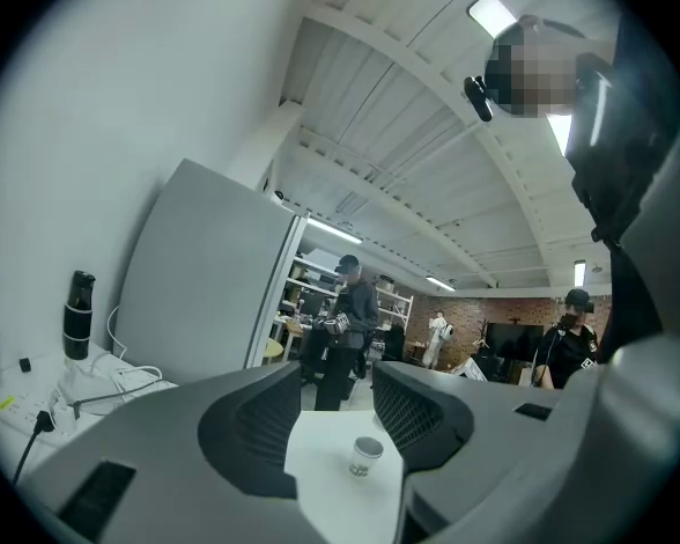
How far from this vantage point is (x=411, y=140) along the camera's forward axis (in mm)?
1507

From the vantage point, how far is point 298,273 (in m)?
3.623

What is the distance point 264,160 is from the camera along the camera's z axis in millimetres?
1208

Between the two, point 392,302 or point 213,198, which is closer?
point 213,198

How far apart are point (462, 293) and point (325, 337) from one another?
4473 millimetres

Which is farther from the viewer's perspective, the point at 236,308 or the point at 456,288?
the point at 456,288

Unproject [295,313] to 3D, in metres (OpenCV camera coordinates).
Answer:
(-0.716, 0.661, 2.713)

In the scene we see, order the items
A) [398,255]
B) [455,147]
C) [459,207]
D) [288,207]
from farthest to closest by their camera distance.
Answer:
[398,255] > [288,207] > [459,207] > [455,147]

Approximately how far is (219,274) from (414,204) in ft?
8.869

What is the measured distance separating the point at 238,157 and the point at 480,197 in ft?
8.942

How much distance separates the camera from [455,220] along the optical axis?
2454mm

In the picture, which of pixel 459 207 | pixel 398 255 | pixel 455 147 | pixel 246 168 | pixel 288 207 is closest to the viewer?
pixel 246 168

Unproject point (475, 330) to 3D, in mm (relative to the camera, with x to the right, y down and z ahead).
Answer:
(3677, 1571, 3891)

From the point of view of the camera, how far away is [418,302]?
563.2 cm

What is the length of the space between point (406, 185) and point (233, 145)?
6.784 ft

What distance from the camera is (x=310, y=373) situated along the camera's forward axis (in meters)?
2.272

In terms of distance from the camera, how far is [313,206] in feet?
11.105

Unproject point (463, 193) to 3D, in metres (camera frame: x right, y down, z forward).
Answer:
(1.613, -1.031, 1.908)

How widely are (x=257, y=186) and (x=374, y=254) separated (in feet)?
11.919

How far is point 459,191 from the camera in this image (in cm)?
189.9

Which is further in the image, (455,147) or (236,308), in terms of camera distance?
(455,147)

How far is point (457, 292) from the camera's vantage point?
4630mm

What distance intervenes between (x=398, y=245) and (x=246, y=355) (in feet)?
12.915
